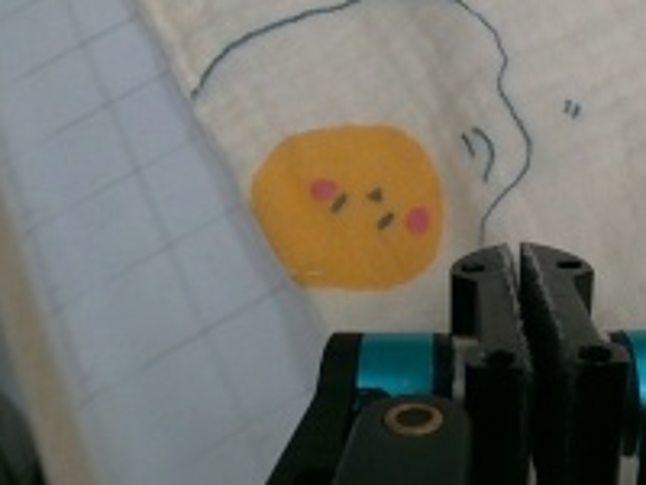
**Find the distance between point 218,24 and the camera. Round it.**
17 centimeters

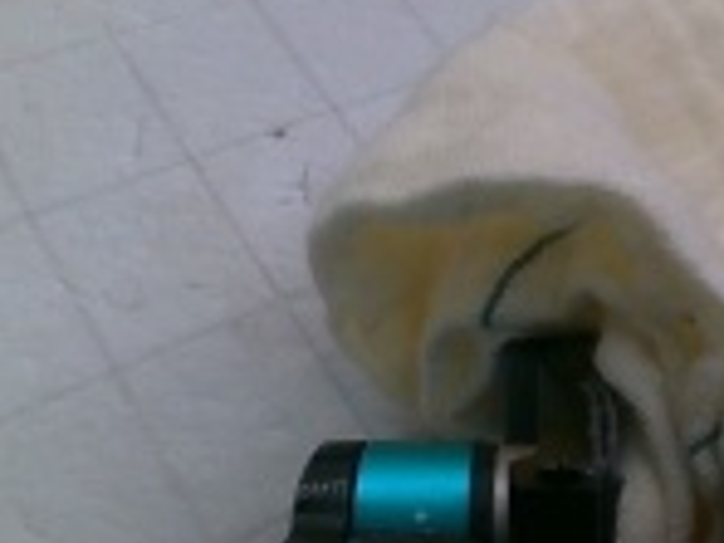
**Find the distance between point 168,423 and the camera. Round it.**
12 centimeters

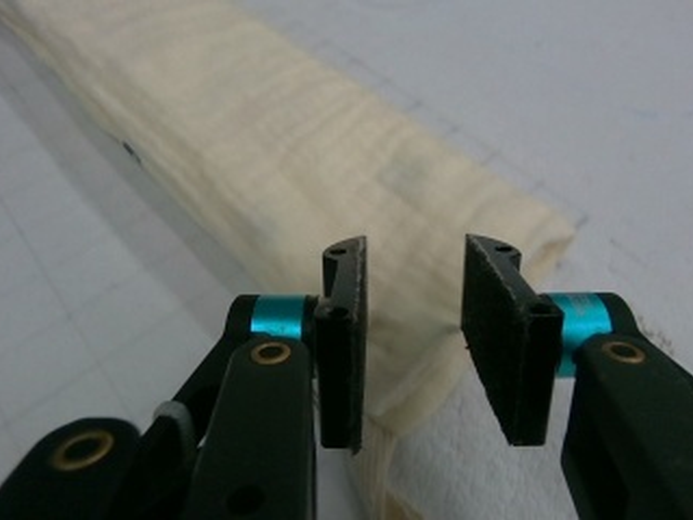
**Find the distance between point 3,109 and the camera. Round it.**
19 centimeters

